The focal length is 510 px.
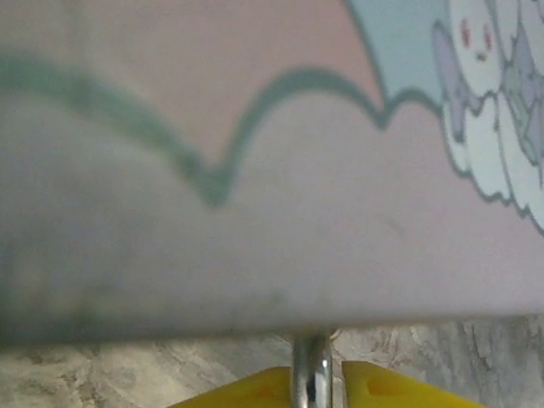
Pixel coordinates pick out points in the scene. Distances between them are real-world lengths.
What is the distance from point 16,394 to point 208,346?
0.042 m

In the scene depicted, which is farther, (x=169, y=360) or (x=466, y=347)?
(x=466, y=347)

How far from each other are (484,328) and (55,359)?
0.239m

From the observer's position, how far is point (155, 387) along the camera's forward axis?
0.106m

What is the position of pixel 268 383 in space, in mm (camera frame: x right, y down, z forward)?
(-1, 28, 81)

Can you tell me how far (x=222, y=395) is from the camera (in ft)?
0.253

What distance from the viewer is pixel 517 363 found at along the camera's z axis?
0.318 m

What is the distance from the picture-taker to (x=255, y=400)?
7.5 cm

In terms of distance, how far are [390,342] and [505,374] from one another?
156mm

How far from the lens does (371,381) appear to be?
79mm

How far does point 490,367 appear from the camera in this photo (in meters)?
0.275

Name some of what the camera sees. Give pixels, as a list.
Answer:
- tin [209, 79]

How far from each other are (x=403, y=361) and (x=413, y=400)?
0.128 meters

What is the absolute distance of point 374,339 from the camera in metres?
0.176

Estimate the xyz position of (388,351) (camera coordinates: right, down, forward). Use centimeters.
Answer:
(4.3, 5.4, 18.4)

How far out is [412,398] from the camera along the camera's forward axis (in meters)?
0.073
